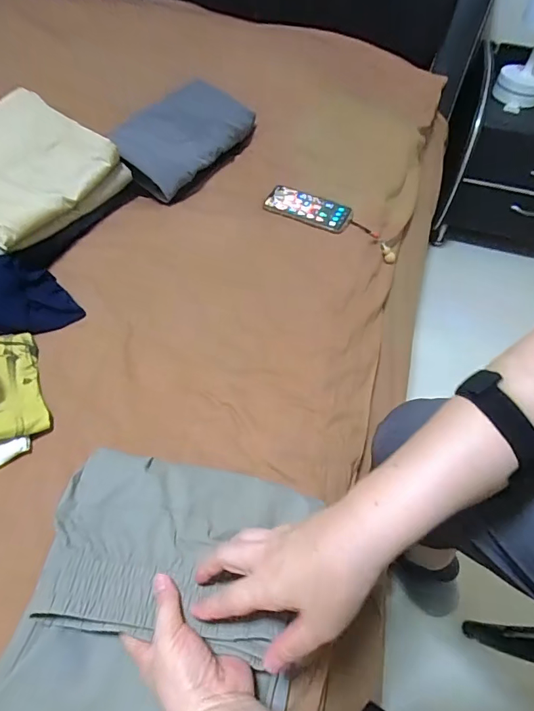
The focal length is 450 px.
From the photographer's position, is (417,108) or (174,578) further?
(417,108)

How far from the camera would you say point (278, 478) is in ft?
1.731

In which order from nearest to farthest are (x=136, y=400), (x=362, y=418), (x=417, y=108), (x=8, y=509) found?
(x=8, y=509), (x=136, y=400), (x=362, y=418), (x=417, y=108)

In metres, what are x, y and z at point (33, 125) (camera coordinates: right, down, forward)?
(-0.363, -0.359, 0.698)

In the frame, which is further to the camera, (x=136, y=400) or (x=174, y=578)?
(x=136, y=400)

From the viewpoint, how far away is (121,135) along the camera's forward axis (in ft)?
2.476

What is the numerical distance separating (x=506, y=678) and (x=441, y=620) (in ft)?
0.415

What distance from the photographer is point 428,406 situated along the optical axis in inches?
20.70

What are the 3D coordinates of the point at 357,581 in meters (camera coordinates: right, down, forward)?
(0.063, 0.157, 0.310)

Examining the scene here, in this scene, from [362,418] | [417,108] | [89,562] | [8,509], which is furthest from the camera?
[417,108]

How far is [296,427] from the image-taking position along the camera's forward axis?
1.860 feet

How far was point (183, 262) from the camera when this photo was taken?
687 mm

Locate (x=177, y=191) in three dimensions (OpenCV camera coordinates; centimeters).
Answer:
(-16.2, -29.5, 80.5)

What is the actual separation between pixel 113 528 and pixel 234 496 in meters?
0.120

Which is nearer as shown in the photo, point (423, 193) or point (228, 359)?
point (228, 359)

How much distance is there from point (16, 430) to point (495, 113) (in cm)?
144.4

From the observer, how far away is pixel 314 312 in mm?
682

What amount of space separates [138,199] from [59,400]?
42.6cm

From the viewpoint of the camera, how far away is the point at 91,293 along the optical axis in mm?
660

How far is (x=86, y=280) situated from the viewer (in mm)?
671

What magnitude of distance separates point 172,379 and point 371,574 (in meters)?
0.356

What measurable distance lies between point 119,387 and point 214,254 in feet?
0.867

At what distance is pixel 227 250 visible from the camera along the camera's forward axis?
0.709 meters
